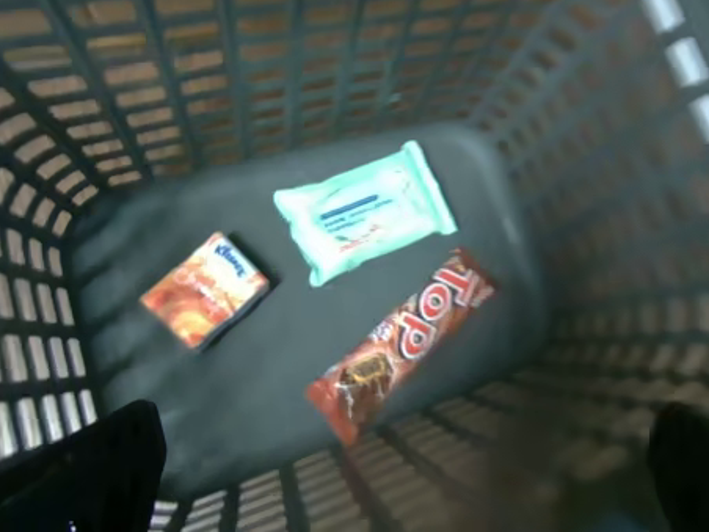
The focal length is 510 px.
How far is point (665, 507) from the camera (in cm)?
9.0
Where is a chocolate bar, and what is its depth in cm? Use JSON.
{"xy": [402, 344], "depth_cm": 39.6}
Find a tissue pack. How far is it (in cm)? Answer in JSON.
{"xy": [206, 287], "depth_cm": 36.1}
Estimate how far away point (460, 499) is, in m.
0.227
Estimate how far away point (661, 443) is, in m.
0.093
